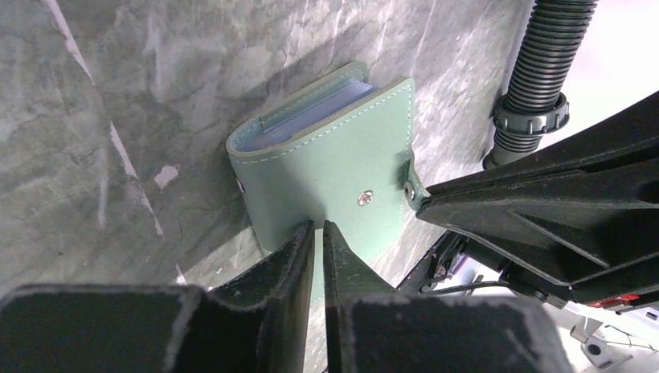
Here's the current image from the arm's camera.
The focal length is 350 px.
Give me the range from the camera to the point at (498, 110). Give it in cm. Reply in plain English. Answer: Roughly 35.4 centimetres.
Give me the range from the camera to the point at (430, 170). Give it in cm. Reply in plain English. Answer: Roughly 29.3 centimetres.
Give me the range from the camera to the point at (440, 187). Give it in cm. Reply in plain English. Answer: Roughly 15.2 centimetres.
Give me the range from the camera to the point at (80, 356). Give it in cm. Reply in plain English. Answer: Roughly 3.0 centimetres.
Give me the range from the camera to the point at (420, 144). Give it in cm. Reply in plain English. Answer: Roughly 25.2 centimetres.
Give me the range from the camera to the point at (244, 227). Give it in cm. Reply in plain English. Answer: Roughly 14.7 centimetres.
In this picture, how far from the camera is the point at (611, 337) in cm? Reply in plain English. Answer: 74.1 centimetres.
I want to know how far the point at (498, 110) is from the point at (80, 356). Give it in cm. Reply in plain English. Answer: ~38.9 centimetres
